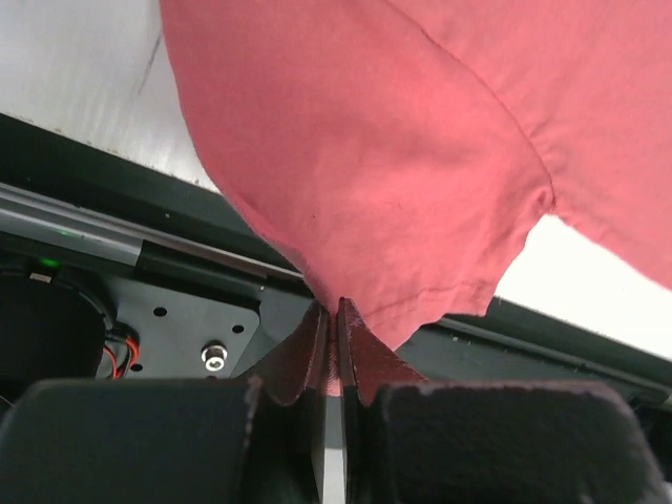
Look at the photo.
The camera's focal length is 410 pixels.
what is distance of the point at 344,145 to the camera 0.176 metres
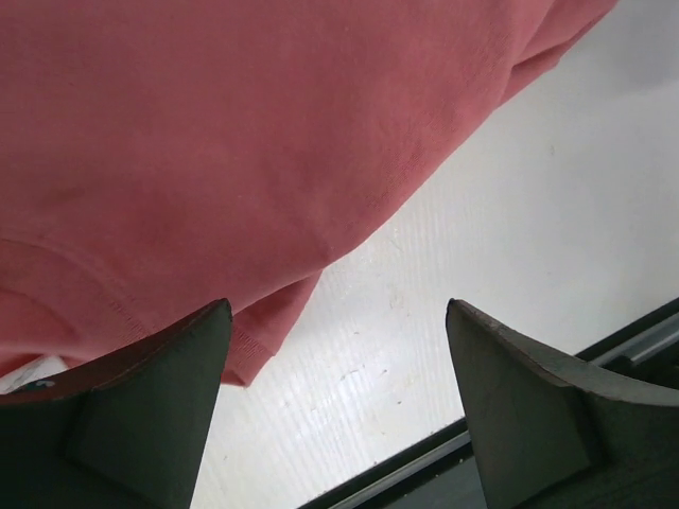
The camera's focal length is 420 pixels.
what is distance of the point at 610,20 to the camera 0.241 metres
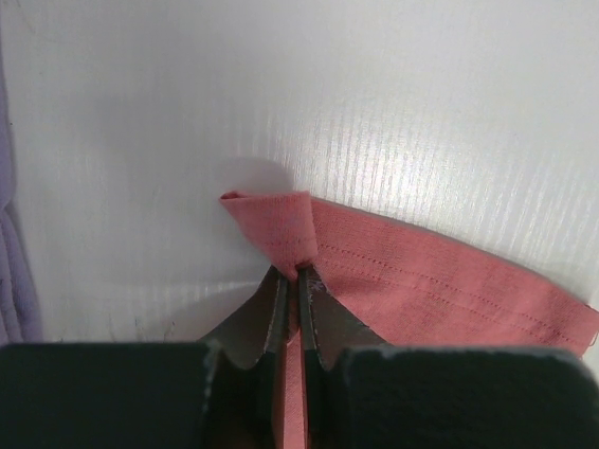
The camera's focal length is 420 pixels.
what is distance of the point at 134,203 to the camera 0.137 metres
